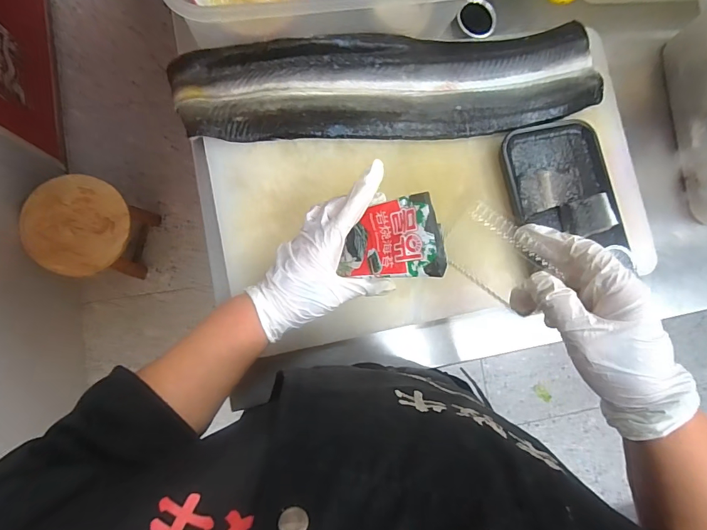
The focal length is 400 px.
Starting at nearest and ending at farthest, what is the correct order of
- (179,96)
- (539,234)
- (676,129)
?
(539,234) < (179,96) < (676,129)

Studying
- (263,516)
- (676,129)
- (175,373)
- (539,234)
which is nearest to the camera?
(263,516)

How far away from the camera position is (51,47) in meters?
1.152

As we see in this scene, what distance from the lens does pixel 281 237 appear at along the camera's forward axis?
466 millimetres

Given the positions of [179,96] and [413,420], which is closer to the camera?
[413,420]

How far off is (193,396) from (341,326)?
0.185 metres

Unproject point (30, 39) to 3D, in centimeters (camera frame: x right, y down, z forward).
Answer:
(-84.2, -58.7, 104.4)

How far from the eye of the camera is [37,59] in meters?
1.071

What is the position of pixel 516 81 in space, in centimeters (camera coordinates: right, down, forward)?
(20.8, -23.6, 51.3)

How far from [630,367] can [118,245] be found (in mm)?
1057

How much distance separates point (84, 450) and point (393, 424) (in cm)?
21.3

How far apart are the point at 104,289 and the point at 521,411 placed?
1.355 meters

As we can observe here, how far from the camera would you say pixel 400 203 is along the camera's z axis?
34.9cm

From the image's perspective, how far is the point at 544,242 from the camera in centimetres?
29.6

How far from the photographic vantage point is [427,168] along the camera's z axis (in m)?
0.501

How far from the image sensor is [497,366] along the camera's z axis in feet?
4.468

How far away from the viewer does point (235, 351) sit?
0.345 meters

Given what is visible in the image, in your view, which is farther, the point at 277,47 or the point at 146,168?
the point at 146,168

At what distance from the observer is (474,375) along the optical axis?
4.393 ft

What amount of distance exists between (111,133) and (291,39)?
1.007 m

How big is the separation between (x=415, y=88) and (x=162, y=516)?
487 mm

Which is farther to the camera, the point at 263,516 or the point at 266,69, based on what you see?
the point at 266,69

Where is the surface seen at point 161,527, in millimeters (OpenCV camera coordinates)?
(-81, 110, 168)
